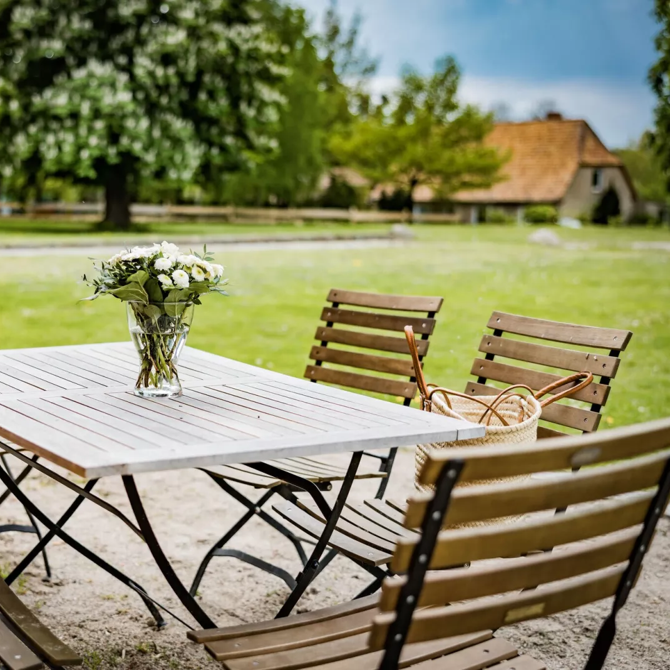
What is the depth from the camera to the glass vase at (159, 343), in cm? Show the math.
Edge pixels: (161, 302), (161, 396)
Real span across the line of sight ≈ 32.8 cm
Span in the image = 396 − 302 = 94 px
Focal length ≈ 910 px
Depth = focal length × real span ÷ span in the image = 910 × 32.8 ÷ 94 = 317.5 cm
